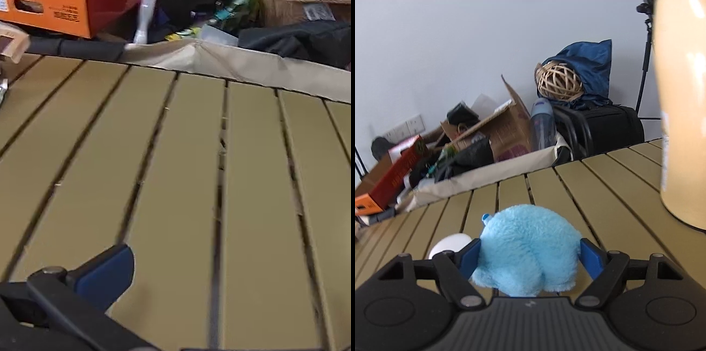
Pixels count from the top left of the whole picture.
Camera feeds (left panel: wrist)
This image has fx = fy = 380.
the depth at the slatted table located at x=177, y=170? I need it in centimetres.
About 29.7 centimetres
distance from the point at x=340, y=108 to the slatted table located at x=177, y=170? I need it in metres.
About 0.246 metres
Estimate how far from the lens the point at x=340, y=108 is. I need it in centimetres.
About 42.2 centimetres
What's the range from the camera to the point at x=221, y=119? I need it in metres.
About 0.368 metres
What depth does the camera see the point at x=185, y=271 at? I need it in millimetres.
About 220 millimetres
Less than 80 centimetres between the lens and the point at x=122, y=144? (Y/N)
Y
